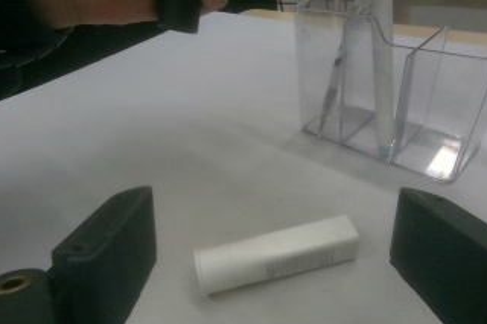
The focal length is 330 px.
Which horizontal direction does the white tube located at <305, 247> take toward the holder located at <404, 79> in this image, right or left?
1: right 2: left
1: right
Is the white tube narrow enough for gripper fingers that max out at 40 mm?
1: Yes 2: No
1: Yes
In the image, should the holder located at <404, 79> move up or down to reach the white tube?
1: down 2: up
1: down
